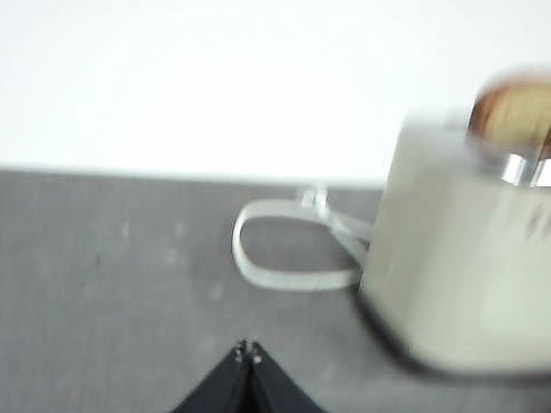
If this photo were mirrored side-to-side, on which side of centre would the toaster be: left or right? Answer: Left
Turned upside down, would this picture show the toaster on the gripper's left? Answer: Yes
